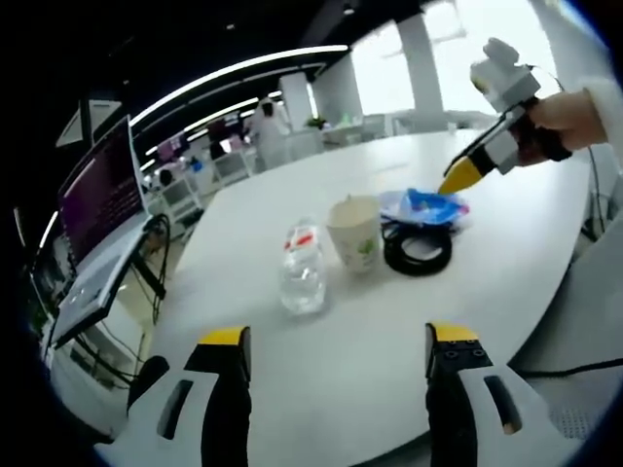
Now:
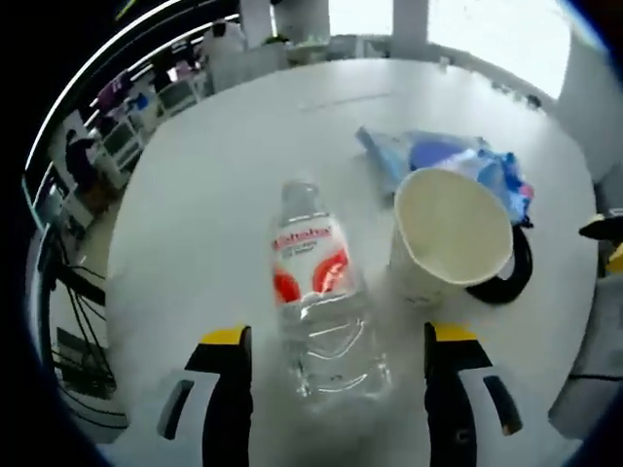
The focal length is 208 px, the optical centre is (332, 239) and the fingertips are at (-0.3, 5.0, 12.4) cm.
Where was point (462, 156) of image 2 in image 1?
[402, 195]
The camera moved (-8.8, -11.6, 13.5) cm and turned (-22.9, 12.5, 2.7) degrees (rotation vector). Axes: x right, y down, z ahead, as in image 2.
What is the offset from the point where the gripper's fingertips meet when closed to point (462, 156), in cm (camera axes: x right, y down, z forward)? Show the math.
In image 1: (402, 195)
Lens distortion: too large to triangulate
Estimated depth: about 21.0 cm
Right of the camera: about 16.6 cm
Down from the camera: about -10.6 cm
Offset = (right, down, depth) - fingertips = (16.6, -10.6, 21.0) - (-0.3, 5.0, 12.4) = (16.9, -15.6, 8.6) cm
Between the fingers? no
